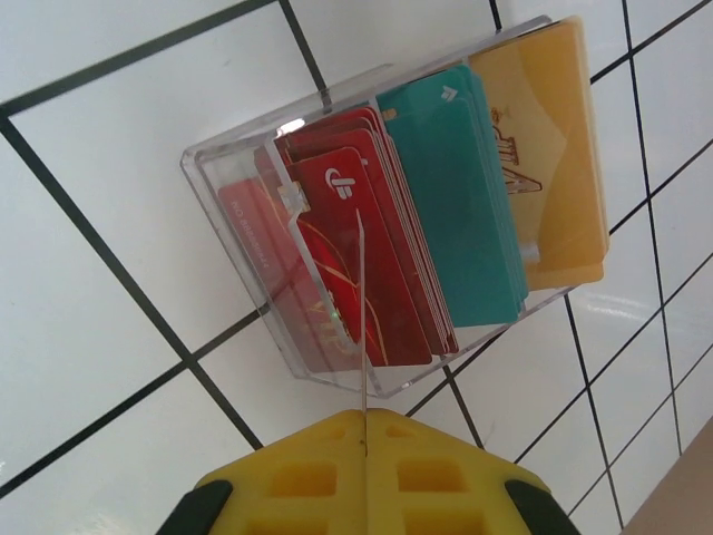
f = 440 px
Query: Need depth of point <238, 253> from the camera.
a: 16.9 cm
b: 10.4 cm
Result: a: 16.9 cm
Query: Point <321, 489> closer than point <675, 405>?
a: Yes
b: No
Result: a: Yes
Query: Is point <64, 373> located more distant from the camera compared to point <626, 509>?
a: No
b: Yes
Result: a: No
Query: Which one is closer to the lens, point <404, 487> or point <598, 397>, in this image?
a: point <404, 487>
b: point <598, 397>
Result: a: point <404, 487>
